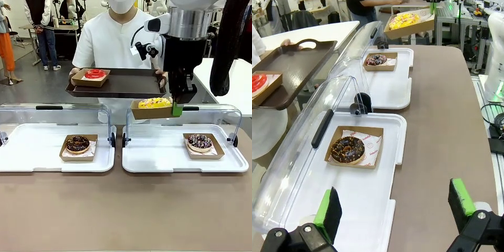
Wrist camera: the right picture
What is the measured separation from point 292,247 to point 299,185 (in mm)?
449

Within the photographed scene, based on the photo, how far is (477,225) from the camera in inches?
3.39

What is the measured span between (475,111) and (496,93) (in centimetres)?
36.1

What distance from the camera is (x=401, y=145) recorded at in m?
0.542

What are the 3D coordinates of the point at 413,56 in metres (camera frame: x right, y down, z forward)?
(0.172, -0.339, 0.941)

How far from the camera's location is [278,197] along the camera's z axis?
12.46 inches

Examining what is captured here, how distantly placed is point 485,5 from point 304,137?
2695 millimetres

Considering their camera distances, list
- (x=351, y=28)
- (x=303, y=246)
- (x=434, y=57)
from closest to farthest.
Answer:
(x=303, y=246)
(x=434, y=57)
(x=351, y=28)

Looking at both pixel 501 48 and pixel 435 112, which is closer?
pixel 435 112

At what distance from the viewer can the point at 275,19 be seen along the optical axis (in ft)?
8.357

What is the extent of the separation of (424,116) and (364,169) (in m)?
0.268

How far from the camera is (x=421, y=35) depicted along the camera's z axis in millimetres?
2479

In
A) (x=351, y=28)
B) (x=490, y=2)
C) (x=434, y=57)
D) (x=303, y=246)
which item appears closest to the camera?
(x=303, y=246)

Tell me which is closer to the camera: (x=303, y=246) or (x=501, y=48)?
(x=303, y=246)

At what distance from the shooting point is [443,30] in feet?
9.390

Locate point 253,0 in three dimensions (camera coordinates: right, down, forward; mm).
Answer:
(-1913, -1953, 2275)

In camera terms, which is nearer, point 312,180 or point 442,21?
point 312,180

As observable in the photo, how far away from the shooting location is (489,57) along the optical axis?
204.5cm

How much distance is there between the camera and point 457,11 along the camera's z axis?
7.114 feet

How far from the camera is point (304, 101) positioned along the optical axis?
5.712ft

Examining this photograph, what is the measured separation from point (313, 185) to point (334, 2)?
3.540m

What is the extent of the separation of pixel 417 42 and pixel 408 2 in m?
0.639

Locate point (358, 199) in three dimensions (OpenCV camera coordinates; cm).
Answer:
(-4.6, 17.3, 46.1)
